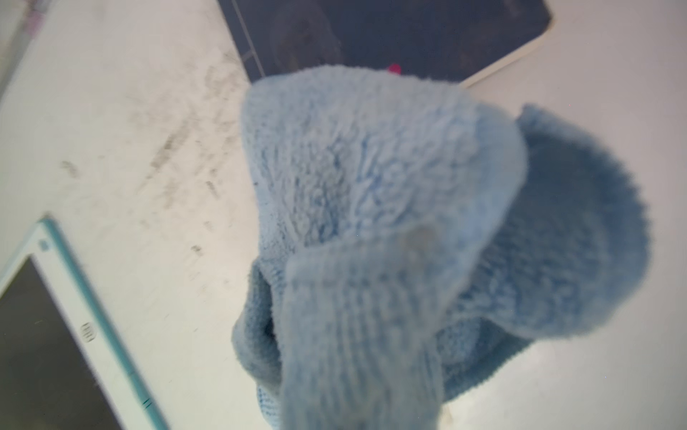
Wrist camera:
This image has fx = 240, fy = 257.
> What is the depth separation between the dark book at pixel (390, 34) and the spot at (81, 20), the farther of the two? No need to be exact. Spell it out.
six centimetres
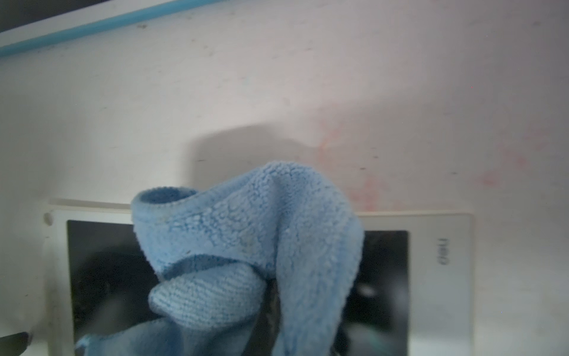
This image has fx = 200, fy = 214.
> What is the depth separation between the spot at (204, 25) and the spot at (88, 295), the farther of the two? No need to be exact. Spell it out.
two centimetres
